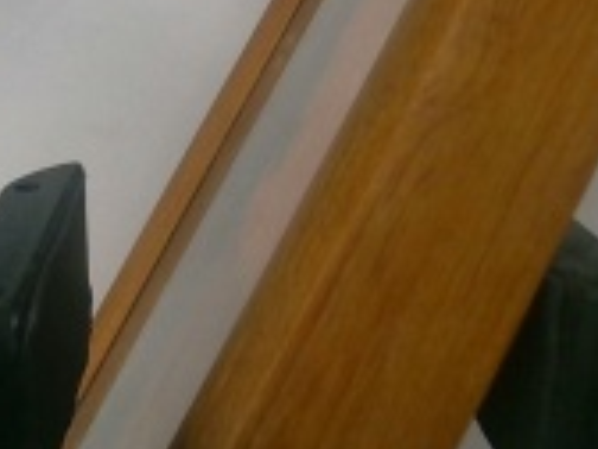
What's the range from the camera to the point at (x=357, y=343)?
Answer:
0.060 meters.
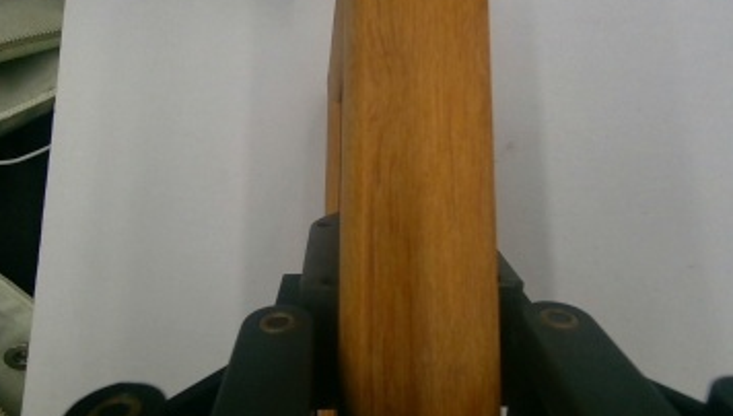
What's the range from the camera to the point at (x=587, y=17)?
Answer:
0.190 meters.
